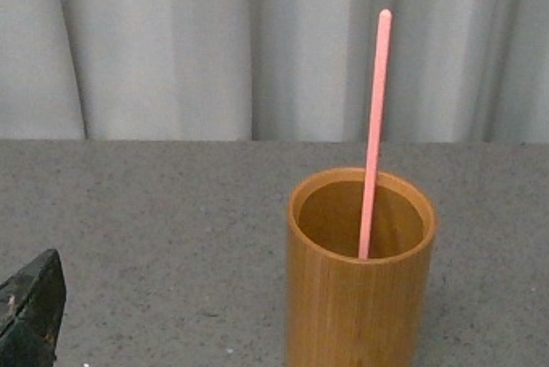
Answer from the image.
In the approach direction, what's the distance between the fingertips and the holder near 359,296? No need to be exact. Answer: 17 centimeters
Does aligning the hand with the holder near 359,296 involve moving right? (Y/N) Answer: Y
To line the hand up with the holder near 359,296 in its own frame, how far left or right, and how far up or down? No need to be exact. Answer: right: 4 centimeters, down: 18 centimeters
